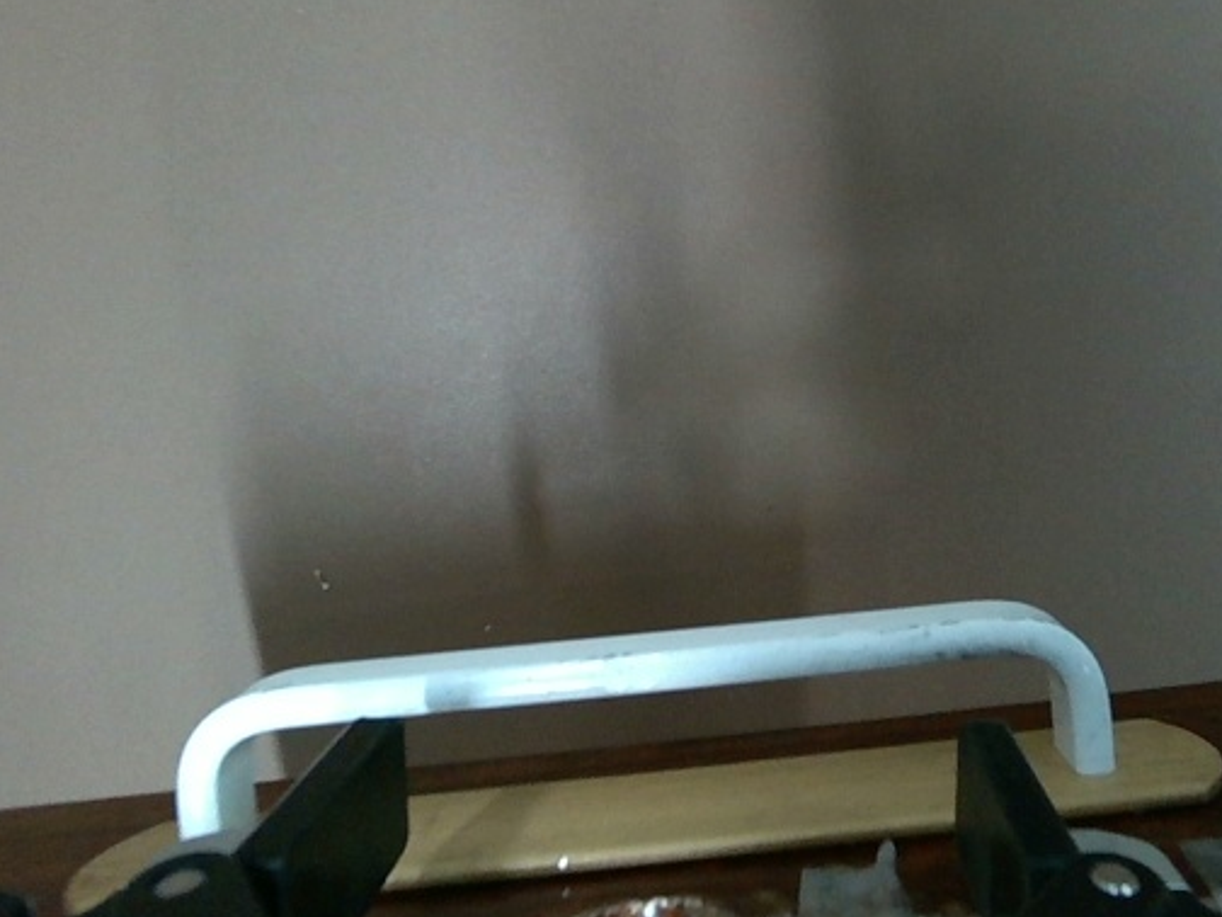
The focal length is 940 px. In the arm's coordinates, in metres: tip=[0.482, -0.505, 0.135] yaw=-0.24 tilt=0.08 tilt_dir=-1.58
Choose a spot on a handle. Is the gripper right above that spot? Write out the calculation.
Handle: pixel (651, 682)
Spot straight below the gripper: (702, 506)
Offset right in the picture ≈ -0.006 m
Offset up in the picture ≈ 0.008 m (measured in the arm's xy plane; from this camera angle, the point appears below the landing spot)
Picture right, in the arm's axes = (cos(yaw), sin(yaw)) = (cos(-0.24), sin(-0.24)) = (0.971, -0.238)
Picture up, in the arm's axes = (-sin(yaw), cos(yaw)) = (0.238, 0.971)
Move = offset right × picture right + offset up × picture up = -0.006 × (0.971, -0.238) + 0.008 × (0.238, 0.971) = (-0.004, 0.009) m
New position = tip + move = (0.482, -0.505) + (-0.004, 0.009) = (0.478, -0.496) m
Length of the move = √((-0.004)² + 0.009²) = 0.010 m
Lined up (within 0.02 m)? 0.010 < 0.02, so yes
